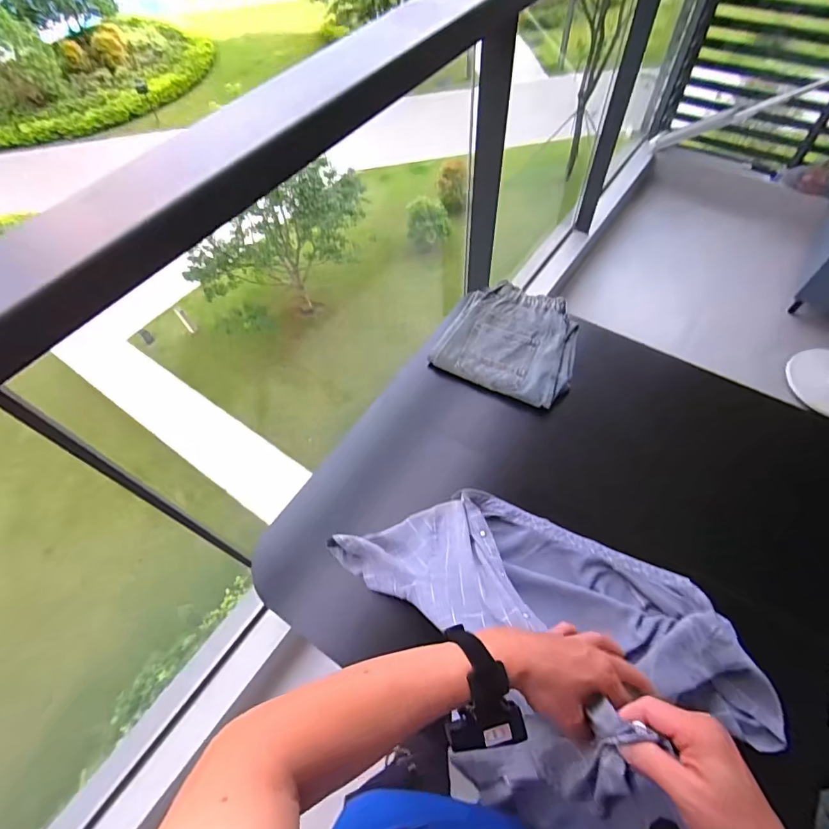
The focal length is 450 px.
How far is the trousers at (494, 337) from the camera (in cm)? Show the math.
Opposite edges: (438, 339), (568, 387)
Actual size ≈ 31.5 cm
Apparent size = √((568 − 438)² + (387 − 339)²) = 139 px
Distance = focal length × actual size ÷ apparent size = 450 × 31.5 ÷ 139 = 102.0 cm
